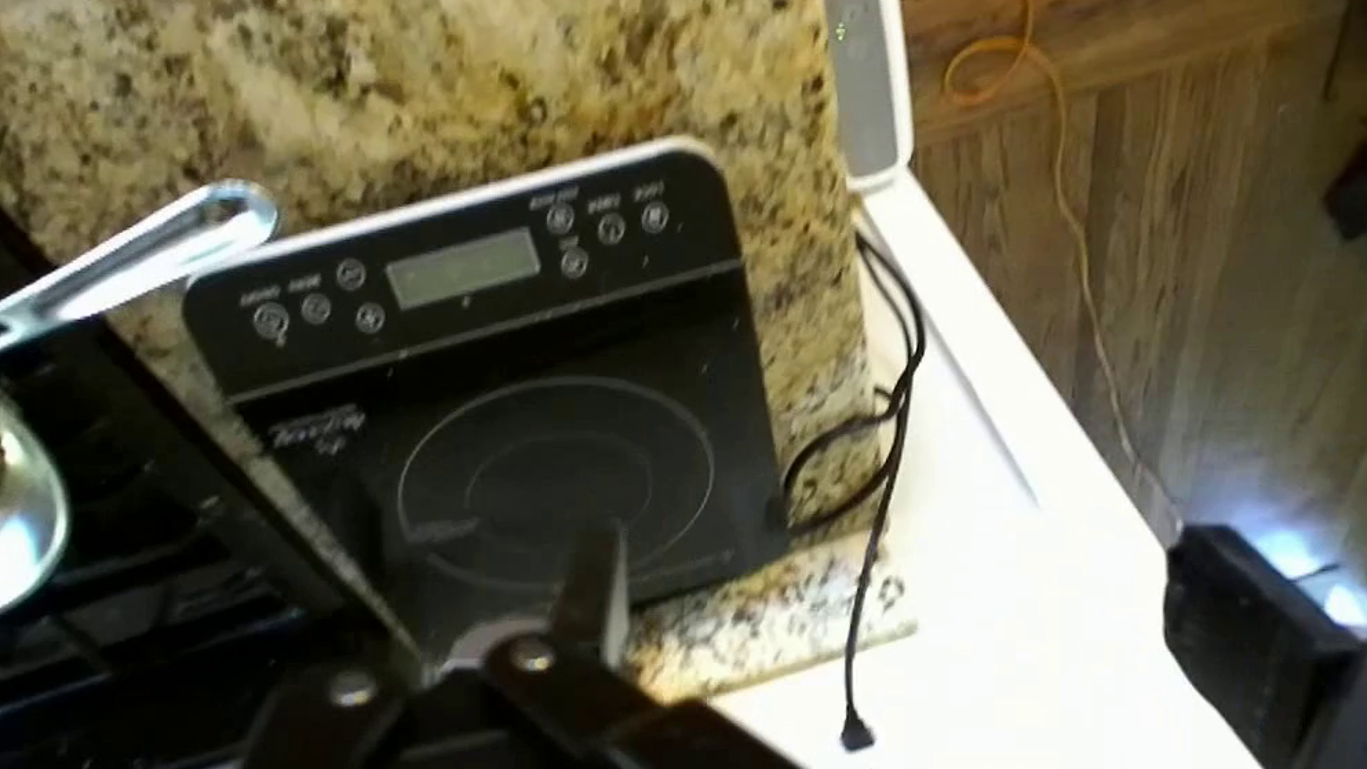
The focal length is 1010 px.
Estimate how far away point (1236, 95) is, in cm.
190.8
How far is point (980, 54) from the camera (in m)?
1.73
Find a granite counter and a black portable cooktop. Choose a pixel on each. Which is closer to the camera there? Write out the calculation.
Granite counter: at (445, 76), depth ≈ 53.5 cm
Black portable cooktop: at (556, 449), depth ≈ 61.6 cm
Comparison: 53.5 < 61.6
Answer: granite counter
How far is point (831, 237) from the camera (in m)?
0.67
